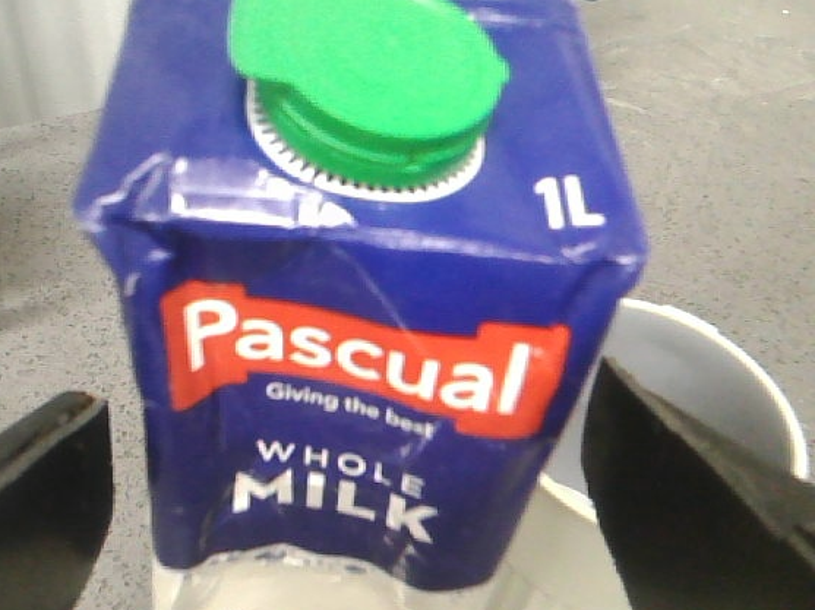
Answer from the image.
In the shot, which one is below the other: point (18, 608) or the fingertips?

Point (18, 608).

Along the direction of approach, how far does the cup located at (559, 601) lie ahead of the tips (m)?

0.054 metres.

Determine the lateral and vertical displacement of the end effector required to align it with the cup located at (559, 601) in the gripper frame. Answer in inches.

2.3 inches to the right and 3.1 inches down.

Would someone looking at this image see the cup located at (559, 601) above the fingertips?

No.

